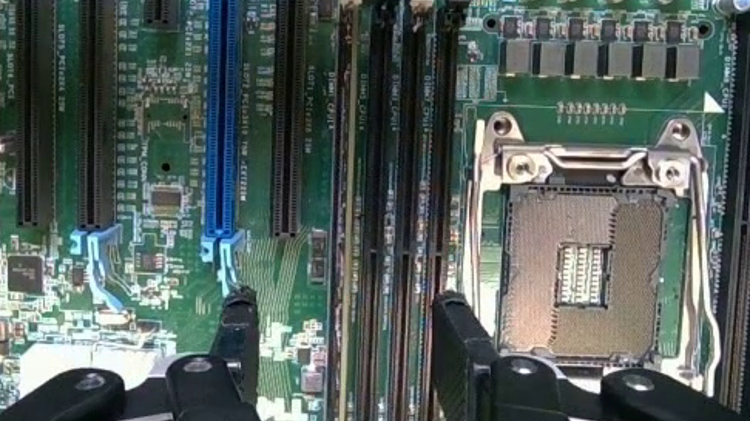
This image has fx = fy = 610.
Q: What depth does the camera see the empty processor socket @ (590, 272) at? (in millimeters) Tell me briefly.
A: The distance from the camera to the empty processor socket @ (590, 272) is 194 mm.
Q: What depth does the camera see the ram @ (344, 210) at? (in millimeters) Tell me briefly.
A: The distance from the camera to the ram @ (344, 210) is 195 mm.
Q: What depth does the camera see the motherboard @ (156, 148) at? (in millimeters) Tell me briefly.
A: The distance from the camera to the motherboard @ (156, 148) is 198 mm.
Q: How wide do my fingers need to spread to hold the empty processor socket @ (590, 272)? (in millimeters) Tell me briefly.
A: The empty processor socket @ (590, 272) measures 48 mm across.
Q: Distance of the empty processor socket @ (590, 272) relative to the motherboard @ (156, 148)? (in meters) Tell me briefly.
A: The motherboard @ (156, 148) and the empty processor socket @ (590, 272) are 0.145 m apart.
